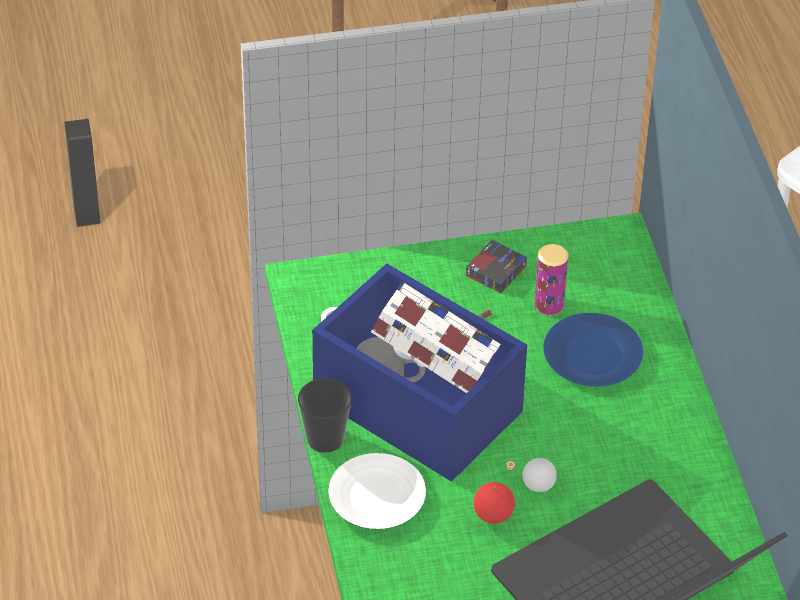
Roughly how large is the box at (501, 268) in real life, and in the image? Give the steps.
True span ≈ 8.3 cm
Opposite edges: (476, 256), (516, 276)
Span in pixels = √((516 - 476)² + (276 - 256)²) = 45 px
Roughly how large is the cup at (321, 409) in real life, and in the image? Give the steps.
True span ≈ 12.4 cm
Opposite edges: (314, 449), (328, 378)
Span in pixels = √((328 - 314)² + (449 - 378)²) = 72 px
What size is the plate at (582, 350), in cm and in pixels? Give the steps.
True span ≈ 17.1 cm
Opposite edges: (544, 350), (642, 350)
Span in pixels = 642 - 544 = 98 px
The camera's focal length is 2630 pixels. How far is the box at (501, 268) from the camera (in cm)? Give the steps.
Distance from the camera = focal length × true span / span in pixels = 2630 × 8.3 / 45 = 485.1 cm
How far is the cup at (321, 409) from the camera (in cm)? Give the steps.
Distance from the camera = focal length × true span / span in pixels = 2630 × 12.4 / 72 = 452.9 cm
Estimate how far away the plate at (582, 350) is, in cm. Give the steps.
Distance from the camera = focal length × true span / span in pixels = 2630 × 17.1 / 98 = 458.9 cm
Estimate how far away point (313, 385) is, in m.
4.41
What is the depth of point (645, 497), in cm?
435.7
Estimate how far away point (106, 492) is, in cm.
545.5
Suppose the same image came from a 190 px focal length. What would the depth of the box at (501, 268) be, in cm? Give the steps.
Distance from the camera = focal length × true span / span in pixels = 190 × 8.3 / 45 = 35.0 cm
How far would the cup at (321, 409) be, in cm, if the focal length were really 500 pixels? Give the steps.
Distance from the camera = focal length × true span / span in pixels = 500 × 12.4 / 72 = 86.1 cm
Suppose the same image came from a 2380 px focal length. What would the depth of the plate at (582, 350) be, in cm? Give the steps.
Distance from the camera = focal length × true span / span in pixels = 2380 × 17.1 / 98 = 415.3 cm
